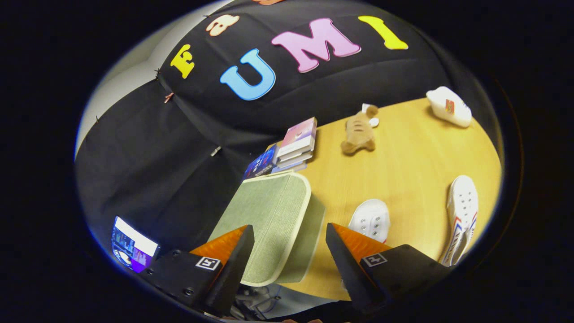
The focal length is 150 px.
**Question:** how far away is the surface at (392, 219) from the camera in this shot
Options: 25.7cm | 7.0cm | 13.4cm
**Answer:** 25.7cm

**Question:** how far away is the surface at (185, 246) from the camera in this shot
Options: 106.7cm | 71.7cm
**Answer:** 71.7cm

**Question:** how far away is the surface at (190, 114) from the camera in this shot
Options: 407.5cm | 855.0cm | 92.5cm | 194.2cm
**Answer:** 92.5cm

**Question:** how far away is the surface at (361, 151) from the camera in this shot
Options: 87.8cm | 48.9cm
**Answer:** 48.9cm

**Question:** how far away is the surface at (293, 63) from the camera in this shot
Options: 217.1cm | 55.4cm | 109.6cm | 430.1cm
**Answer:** 55.4cm

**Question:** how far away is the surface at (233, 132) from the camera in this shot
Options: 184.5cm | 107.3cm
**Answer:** 107.3cm

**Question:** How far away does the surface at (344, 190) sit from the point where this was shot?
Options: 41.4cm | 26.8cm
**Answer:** 41.4cm

